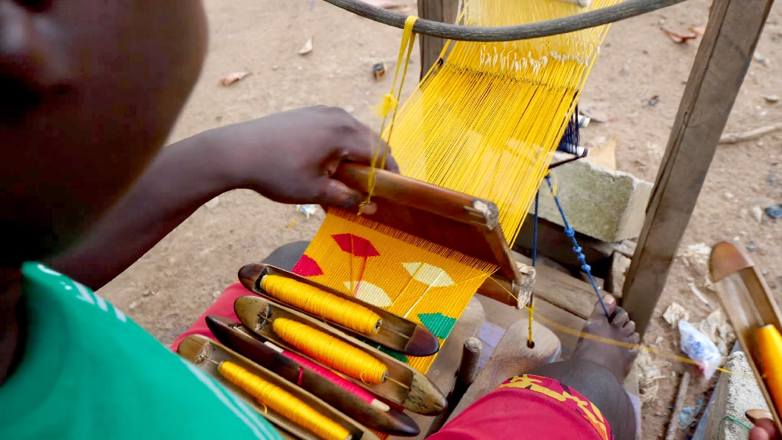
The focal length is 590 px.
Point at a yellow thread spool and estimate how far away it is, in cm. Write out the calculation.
Location: (322, 303)
Edge pixels: (261, 281), (380, 326)
Size in the image = sqrt((380 - 261)^2 + (326 - 281)^2) = 127 px
Physical size ≈ 13.9 cm
Depth = focal length * physical size / size in the image = 590 * 13.9 / 127 = 64.6 cm
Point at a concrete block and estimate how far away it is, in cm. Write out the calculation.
Location: (596, 201)
Edge pixels: (542, 185), (645, 214)
Size in the image = sqrt((645 - 542)^2 + (214 - 185)^2) = 107 px
Physical size ≈ 20.8 cm
Depth = focal length * physical size / size in the image = 590 * 20.8 / 107 = 114.7 cm
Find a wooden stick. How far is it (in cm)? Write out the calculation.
Location: (461, 380)
Edge pixels: (427, 436), (479, 339)
Size in the image = sqrt((479 - 427)^2 + (436 - 339)^2) = 110 px
Physical size ≈ 15.6 cm
Depth = focal length * physical size / size in the image = 590 * 15.6 / 110 = 83.7 cm
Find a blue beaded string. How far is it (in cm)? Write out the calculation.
Location: (576, 247)
Edge pixels: (546, 175), (609, 319)
Size in the image = sqrt((609 - 546)^2 + (319 - 175)^2) = 157 px
Physical size ≈ 22.9 cm
Depth = focal length * physical size / size in the image = 590 * 22.9 / 157 = 86.1 cm
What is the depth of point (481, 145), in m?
0.736
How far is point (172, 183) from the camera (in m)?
0.622
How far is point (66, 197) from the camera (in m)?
0.310
